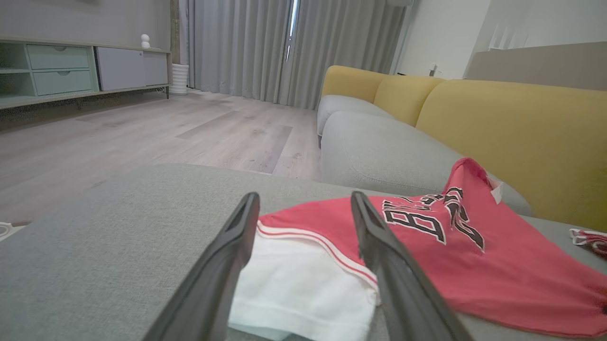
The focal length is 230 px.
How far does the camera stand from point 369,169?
0.65 meters

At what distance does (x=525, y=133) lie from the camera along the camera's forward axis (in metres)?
0.76

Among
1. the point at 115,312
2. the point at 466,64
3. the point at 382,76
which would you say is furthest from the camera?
the point at 382,76

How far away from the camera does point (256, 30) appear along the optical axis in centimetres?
320.1

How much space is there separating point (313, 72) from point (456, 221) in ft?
11.56

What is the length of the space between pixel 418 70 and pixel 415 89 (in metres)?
0.93

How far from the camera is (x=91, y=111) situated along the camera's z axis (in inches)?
69.51

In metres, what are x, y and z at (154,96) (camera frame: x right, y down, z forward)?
(-1.709, -0.979, 2.607)

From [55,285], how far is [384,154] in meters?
0.73

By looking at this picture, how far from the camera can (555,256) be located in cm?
28.2

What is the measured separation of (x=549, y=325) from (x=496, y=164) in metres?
0.84

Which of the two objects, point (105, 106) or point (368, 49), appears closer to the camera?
point (105, 106)

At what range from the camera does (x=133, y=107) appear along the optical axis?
205.7 cm

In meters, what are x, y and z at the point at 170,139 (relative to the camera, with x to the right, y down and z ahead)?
(-0.866, -0.273, 1.501)

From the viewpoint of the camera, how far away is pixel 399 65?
2.99m

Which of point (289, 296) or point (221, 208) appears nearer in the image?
point (289, 296)

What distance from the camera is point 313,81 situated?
344.4 centimetres

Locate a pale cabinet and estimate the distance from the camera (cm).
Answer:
(61, 67), 138.8 cm
